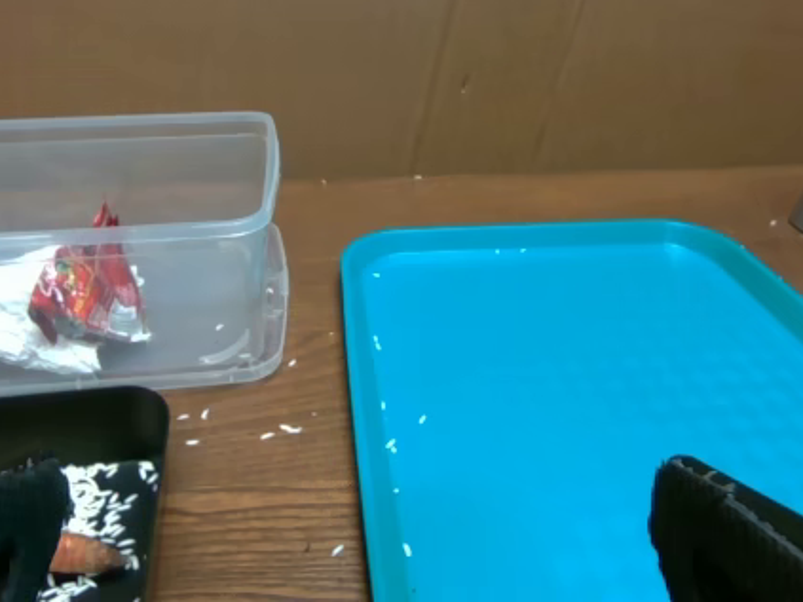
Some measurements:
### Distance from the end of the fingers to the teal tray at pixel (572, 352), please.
12.3 inches

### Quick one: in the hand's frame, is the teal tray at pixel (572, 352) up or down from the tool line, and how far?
down by 5.7 inches

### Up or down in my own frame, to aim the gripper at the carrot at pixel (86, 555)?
down

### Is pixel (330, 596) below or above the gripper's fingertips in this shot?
below

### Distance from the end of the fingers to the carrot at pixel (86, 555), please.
8.2 inches

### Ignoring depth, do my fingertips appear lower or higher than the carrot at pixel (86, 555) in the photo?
higher

